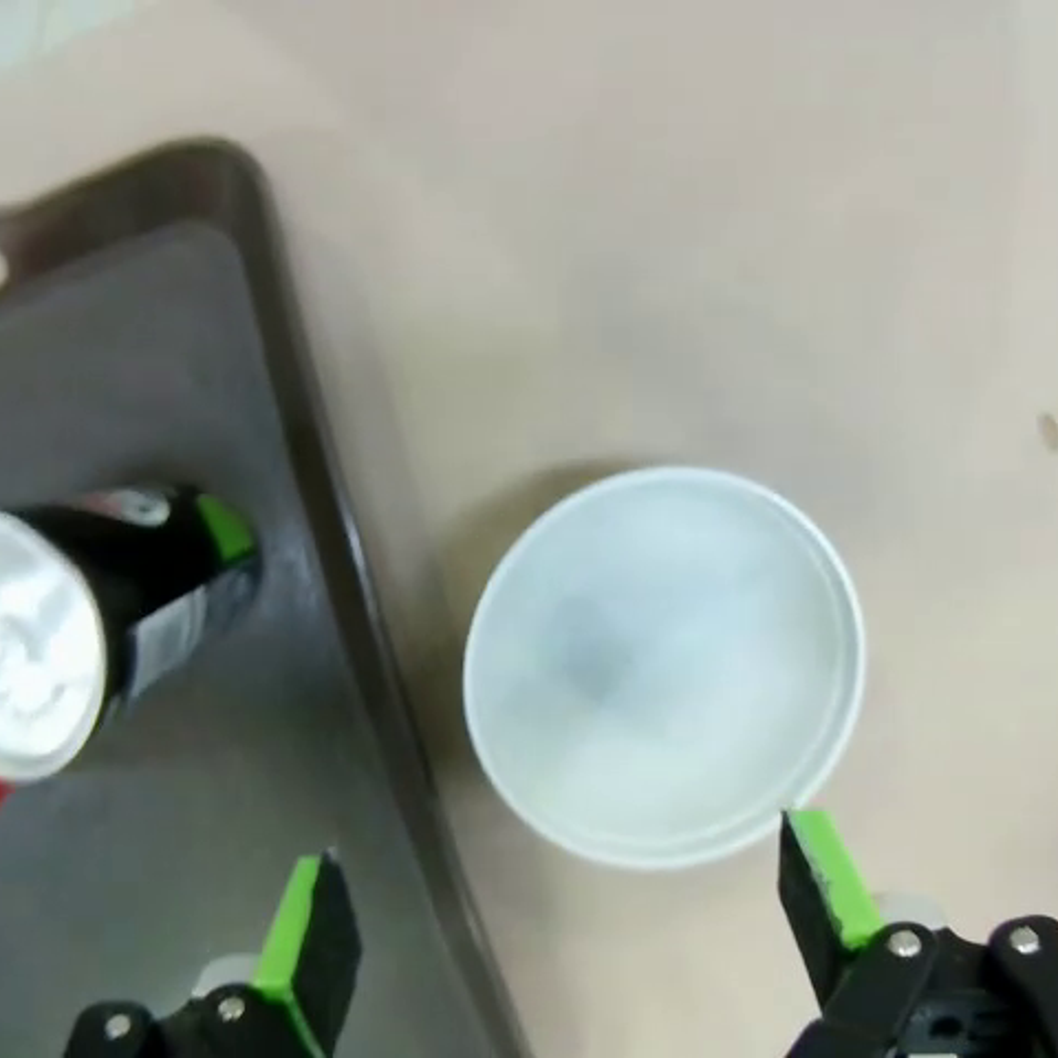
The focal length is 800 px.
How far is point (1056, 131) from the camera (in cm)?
24.5
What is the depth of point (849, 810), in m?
0.269
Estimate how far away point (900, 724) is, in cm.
26.6
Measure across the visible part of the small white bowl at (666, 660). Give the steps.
Physical size ≈ 11.2 cm
Edge pixels: (518, 813), (809, 522)
Size in the image = √((809 − 518)² + (813 − 522)²) = 412 px
